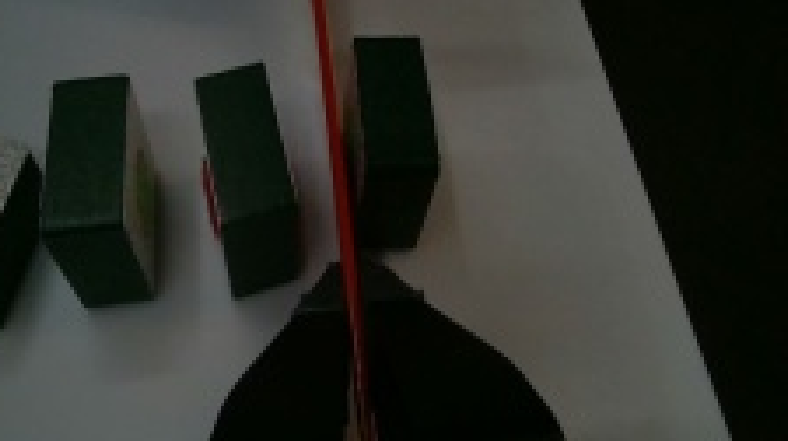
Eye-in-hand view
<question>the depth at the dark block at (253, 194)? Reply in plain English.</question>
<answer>The depth of the dark block at (253, 194) is 129 mm.</answer>
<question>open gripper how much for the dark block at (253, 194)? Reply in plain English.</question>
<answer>The dark block at (253, 194) has a width of 19 mm.</answer>
